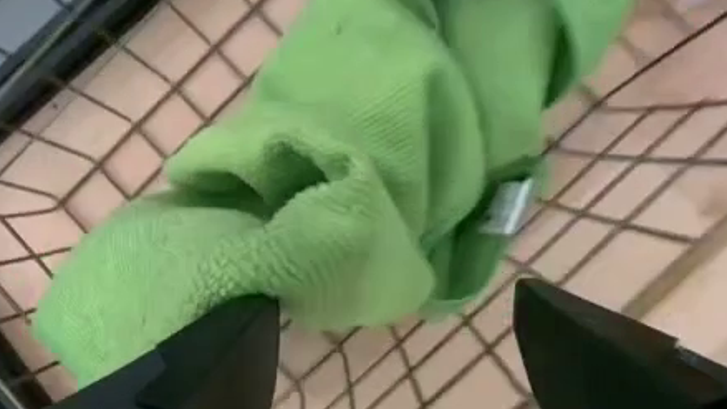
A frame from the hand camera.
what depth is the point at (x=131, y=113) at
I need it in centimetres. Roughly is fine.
It's 27 centimetres away.
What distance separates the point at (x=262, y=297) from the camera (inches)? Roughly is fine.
Looks like 4 inches.
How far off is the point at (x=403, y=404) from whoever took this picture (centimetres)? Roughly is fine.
Around 26 centimetres.
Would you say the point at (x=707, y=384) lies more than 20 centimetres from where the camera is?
no
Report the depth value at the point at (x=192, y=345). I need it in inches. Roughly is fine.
The point at (x=192, y=345) sits about 3 inches away.
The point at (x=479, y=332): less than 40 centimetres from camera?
yes
